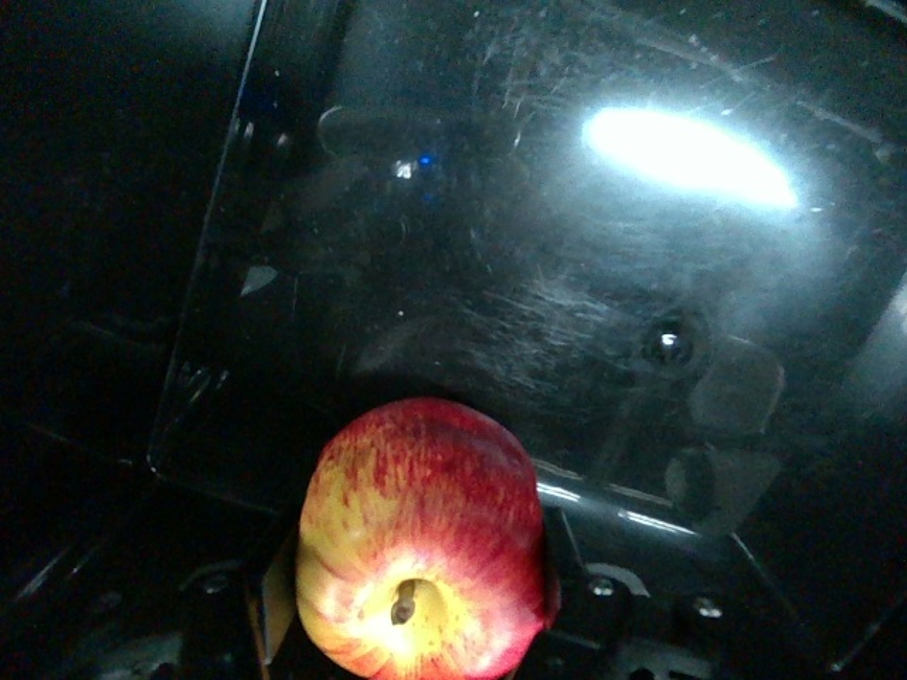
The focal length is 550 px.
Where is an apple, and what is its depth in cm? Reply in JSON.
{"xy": [421, 539], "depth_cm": 12.8}
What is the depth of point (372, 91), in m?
0.149
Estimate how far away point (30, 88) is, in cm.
8.8
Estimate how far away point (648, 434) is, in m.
0.191
